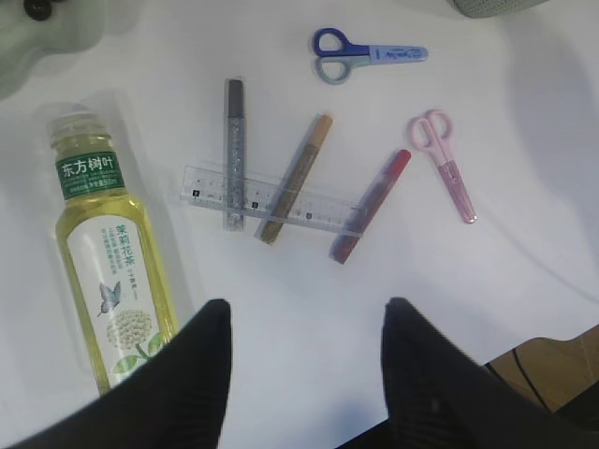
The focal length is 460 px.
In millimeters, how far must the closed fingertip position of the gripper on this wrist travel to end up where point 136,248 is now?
229

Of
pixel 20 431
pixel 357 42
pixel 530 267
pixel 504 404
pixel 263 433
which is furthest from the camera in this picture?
pixel 530 267

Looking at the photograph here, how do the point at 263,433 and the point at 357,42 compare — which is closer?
the point at 263,433

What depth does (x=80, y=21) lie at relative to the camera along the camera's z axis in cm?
36.7

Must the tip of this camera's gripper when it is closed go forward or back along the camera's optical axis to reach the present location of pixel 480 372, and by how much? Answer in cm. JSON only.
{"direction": "back", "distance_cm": 3.7}

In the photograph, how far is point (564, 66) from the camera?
53.8 centimetres

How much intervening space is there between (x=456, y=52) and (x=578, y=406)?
1.395 ft

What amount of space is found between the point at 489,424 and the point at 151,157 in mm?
357

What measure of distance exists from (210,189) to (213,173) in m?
0.014

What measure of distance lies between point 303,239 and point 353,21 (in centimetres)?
21.9

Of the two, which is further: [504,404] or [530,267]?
[530,267]

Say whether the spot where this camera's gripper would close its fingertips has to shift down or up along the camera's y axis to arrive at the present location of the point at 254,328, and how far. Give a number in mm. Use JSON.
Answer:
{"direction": "down", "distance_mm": 73}

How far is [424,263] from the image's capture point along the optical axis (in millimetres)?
464

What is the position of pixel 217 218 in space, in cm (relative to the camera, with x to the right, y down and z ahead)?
(-7.1, 0.8, 39.7)

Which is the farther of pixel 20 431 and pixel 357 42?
pixel 357 42

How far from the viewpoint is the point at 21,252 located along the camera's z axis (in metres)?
0.348

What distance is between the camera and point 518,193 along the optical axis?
0.507 meters

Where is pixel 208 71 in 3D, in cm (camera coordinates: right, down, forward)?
(-8.0, -12.0, 40.2)

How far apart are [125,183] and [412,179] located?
270mm

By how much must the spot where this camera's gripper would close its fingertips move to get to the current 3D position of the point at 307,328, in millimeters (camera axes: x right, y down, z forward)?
(5, 78, 299)

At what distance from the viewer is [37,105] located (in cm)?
35.7

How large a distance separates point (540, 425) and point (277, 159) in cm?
36.4

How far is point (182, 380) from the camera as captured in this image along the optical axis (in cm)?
8.0

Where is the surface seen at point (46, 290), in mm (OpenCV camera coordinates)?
(-192, 62, 352)

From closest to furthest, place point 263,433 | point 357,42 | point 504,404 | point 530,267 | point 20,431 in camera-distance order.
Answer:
point 504,404 < point 20,431 < point 263,433 < point 357,42 < point 530,267

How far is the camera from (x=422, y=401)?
8.8 centimetres

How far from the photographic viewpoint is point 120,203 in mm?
324
